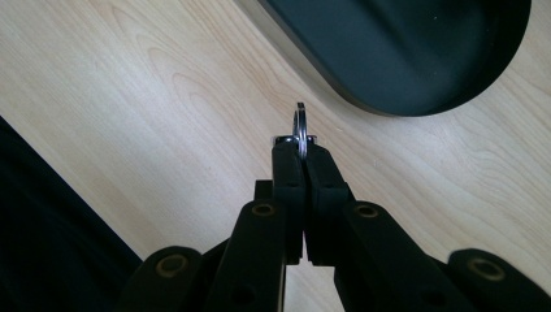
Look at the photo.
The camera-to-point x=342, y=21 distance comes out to 9.0 in.
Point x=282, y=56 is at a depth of 9.3 in.
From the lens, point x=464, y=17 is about 8.8 in away.
